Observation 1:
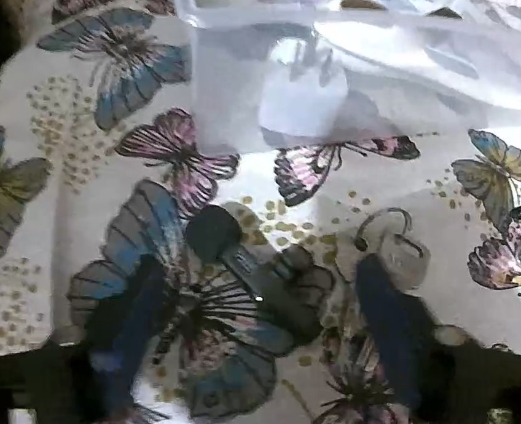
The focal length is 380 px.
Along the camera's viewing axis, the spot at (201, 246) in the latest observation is 6 in out.
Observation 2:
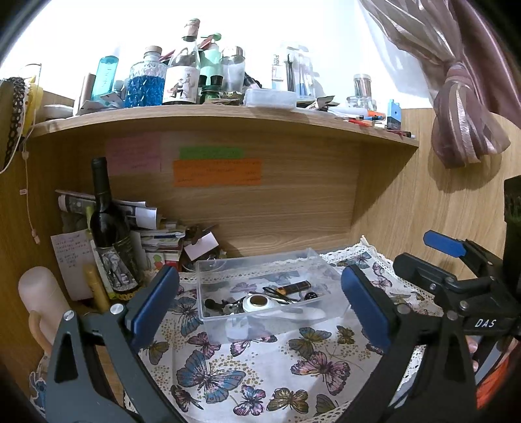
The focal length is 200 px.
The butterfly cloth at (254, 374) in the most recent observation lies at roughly 8 in from the camera.
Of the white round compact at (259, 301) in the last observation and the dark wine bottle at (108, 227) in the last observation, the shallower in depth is the dark wine bottle.
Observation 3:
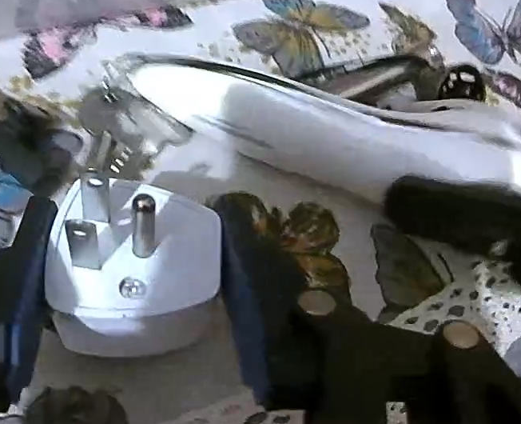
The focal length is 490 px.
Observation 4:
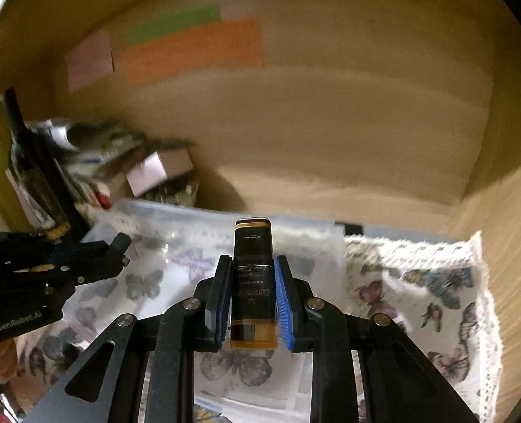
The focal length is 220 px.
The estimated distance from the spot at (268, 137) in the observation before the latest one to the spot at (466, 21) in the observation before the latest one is 8 in.
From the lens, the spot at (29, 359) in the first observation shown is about 3 in away.
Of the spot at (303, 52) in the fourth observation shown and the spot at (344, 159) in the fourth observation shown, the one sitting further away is the spot at (344, 159) in the fourth observation shown.
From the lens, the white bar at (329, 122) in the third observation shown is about 6 in away.
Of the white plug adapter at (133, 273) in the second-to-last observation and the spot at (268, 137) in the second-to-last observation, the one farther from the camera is the spot at (268, 137) in the second-to-last observation.
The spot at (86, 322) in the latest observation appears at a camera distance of 7 in.
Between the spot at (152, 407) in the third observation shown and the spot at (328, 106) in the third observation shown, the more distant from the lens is the spot at (328, 106) in the third observation shown.
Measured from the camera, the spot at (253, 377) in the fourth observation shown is 6 in away.
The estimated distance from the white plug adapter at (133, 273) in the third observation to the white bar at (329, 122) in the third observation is 3 in.
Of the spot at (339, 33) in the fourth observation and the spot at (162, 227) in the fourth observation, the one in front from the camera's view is the spot at (339, 33) in the fourth observation.
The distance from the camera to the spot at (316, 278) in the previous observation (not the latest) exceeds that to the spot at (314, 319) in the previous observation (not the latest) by 3 in.
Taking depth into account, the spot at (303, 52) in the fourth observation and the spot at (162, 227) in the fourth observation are 11 in apart.
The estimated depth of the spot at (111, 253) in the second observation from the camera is 9 in.
